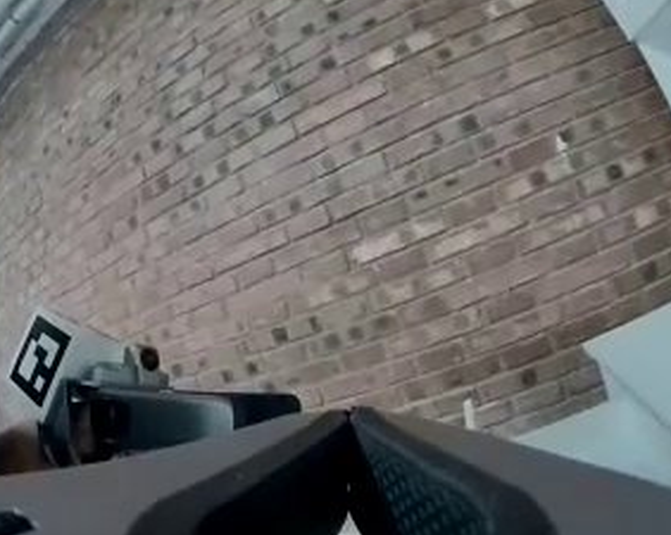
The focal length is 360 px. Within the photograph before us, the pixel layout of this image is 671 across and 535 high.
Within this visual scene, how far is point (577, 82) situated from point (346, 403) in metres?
0.944

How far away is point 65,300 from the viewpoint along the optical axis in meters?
1.157

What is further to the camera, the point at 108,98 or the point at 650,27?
the point at 108,98

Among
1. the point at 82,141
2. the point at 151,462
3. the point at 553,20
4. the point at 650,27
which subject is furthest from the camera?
the point at 82,141

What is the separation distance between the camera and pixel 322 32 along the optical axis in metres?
0.805

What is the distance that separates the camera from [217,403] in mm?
179

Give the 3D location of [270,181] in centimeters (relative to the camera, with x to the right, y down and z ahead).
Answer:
(-16.6, -21.4, 88.2)

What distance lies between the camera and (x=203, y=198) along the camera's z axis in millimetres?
943

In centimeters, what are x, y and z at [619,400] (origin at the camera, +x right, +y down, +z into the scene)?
(53.0, 26.4, 55.7)

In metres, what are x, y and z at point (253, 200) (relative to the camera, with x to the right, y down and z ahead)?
(-0.211, -0.169, 0.900)

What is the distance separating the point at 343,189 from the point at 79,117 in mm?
1025

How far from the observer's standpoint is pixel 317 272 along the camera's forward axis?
0.869 meters

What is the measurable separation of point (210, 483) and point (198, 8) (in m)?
1.238

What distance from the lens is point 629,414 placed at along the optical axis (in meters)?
0.548

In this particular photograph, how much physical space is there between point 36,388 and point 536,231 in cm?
83.6

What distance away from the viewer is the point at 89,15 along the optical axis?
3.415 feet

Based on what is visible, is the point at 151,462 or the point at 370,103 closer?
the point at 151,462

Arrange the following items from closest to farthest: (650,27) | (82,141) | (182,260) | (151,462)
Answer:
(151,462)
(650,27)
(182,260)
(82,141)

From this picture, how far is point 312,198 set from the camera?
0.854 meters

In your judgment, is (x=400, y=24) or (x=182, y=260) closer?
(x=400, y=24)

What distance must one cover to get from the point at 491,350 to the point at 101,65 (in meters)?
1.502

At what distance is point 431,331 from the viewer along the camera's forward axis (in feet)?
2.642

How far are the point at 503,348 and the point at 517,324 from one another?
6.3 cm
